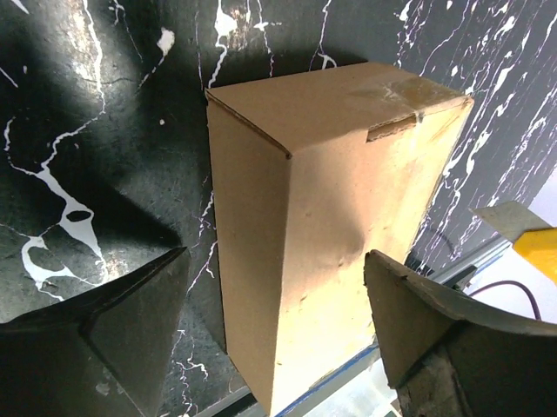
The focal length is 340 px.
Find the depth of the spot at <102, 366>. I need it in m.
0.08 metres
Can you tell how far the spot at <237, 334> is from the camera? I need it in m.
0.19 metres
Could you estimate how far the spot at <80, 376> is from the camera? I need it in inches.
3 inches
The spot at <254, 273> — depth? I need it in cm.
14 centimetres
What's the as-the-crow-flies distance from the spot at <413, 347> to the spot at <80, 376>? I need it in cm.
9 centimetres
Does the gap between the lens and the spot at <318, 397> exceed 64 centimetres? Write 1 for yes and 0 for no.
0
